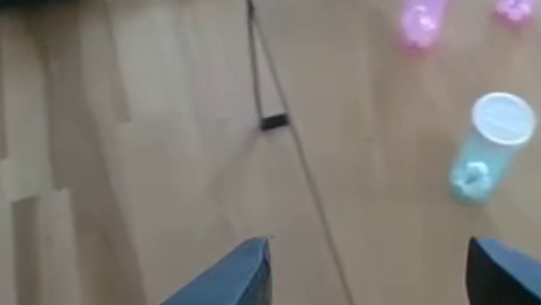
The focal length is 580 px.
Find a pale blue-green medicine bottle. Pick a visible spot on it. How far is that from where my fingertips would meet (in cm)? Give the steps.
Where the fingertips would meet: pixel (381, 259), depth: about 10.9 cm
Pale blue-green medicine bottle: pixel (500, 132), depth: about 24.0 cm
Ahead = object depth - fingertip depth = 24.0 - 10.9 = 13.1 cm
Right of the fingertips: about 6.2 cm
Down from the fingertips: about -3.0 cm
Distance = sqrt(ahead^2 + right^2 + down^2) = sqrt(13.1^2 + 6.2^2 + (-3.0)^2) = 14.8 cm
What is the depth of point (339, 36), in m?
0.342
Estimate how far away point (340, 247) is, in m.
0.278
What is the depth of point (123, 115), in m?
0.483
